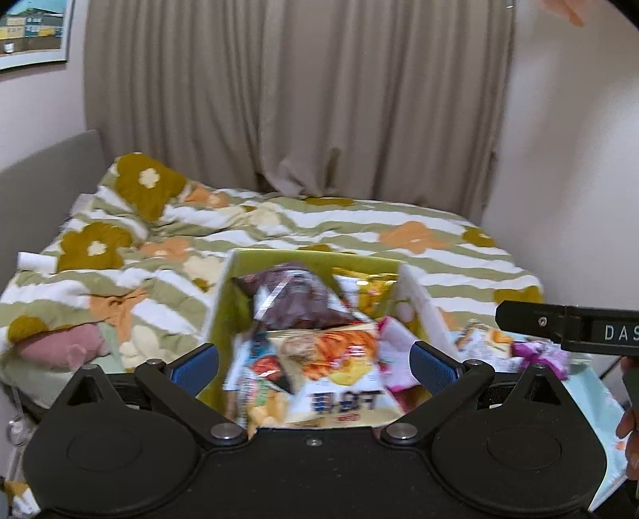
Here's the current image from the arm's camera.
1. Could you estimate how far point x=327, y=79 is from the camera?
roughly 109.2 centimetres
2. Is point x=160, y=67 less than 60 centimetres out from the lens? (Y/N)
N
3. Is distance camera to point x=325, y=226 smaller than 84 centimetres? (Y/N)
N
